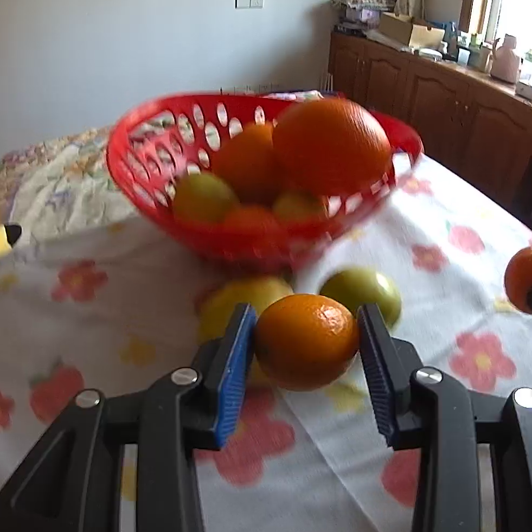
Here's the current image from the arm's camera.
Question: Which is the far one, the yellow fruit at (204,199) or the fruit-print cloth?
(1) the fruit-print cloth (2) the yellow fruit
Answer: 2

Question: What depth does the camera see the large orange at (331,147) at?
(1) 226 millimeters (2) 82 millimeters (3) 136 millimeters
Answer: 1

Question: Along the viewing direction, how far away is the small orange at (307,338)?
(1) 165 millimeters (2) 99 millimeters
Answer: 2

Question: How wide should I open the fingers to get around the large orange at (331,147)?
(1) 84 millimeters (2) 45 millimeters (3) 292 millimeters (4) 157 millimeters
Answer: 1

